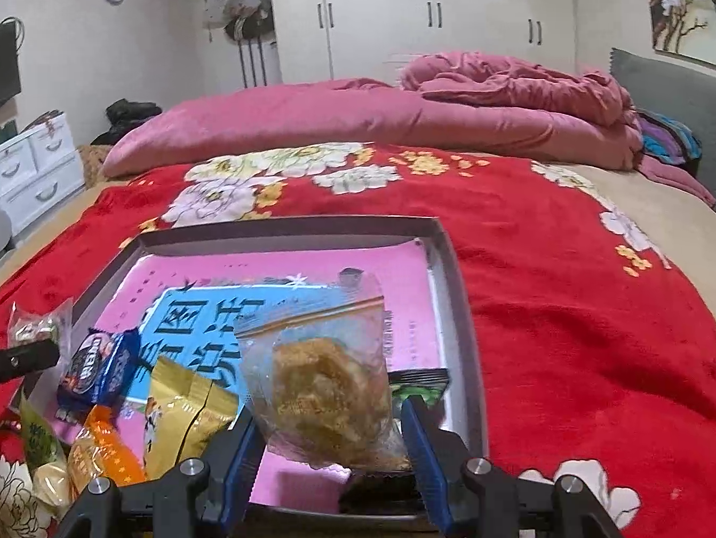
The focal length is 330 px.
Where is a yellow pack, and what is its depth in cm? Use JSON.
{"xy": [180, 419], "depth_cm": 9.8}
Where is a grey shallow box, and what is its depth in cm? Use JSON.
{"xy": [463, 318], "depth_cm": 18.1}
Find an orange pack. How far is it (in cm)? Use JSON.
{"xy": [103, 451], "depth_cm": 9.3}
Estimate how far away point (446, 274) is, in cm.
22.4
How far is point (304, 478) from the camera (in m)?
0.147
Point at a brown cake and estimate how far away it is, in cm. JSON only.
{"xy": [324, 382], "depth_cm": 9.6}
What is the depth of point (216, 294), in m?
0.256
